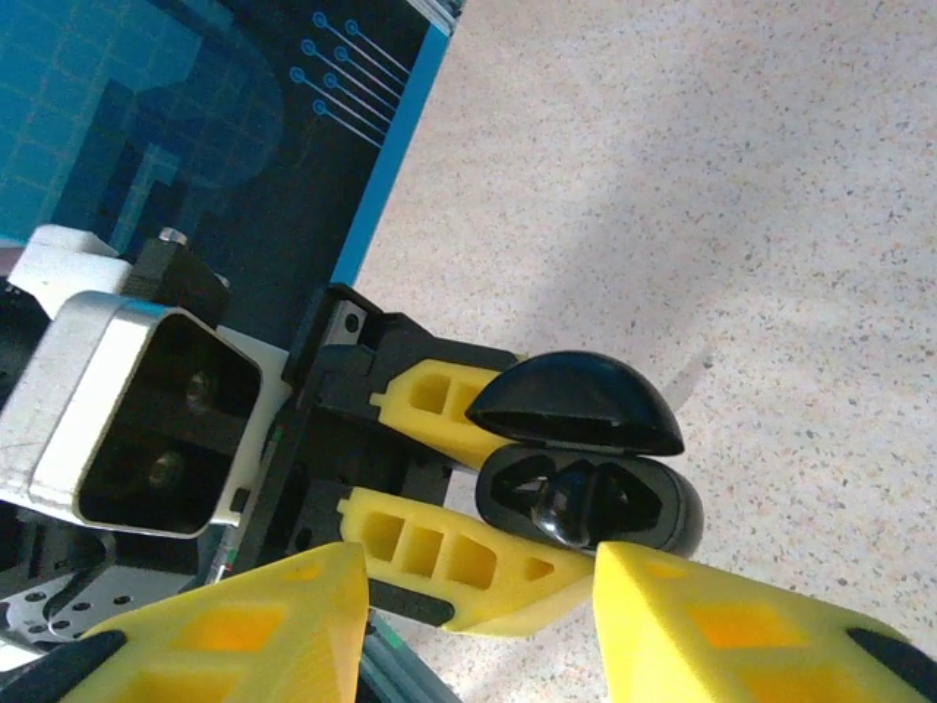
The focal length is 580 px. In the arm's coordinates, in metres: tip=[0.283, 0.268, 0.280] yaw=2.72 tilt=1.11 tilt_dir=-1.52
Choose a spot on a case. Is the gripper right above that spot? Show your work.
Case: pixel (652, 513)
Going straight down, the gripper lands at: (864, 614)
Offset right in the picture ≈ 0.013 m (measured in the arm's xy plane; from this camera angle, the point appears left of the landing spot)
Offset up in the picture ≈ 0.012 m
Picture right, in the arm's axes = (cos(yaw), sin(yaw)) = (cos(2.72), sin(2.72)) = (-0.912, 0.409)
Picture up, in the arm's axes = (-sin(yaw), cos(yaw)) = (-0.409, -0.912)
Move = offset right · picture right + offset up · picture up = 0.013 · (-0.912, 0.409) + 0.012 · (-0.409, -0.912) = (-0.017, -0.006) m
Target = tip + move = (0.283, 0.268) + (-0.017, -0.006) = (0.266, 0.262) m
Distance to move = √((-0.017)² + (-0.006)²) = 0.018 m
Lined up (within 0.02 m)? 0.018 < 0.02, so yes
